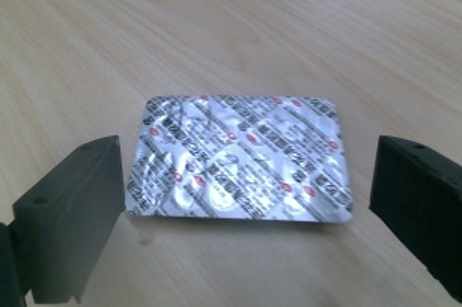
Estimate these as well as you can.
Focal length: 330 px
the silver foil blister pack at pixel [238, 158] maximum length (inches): 3.3
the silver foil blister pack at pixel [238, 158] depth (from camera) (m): 0.132
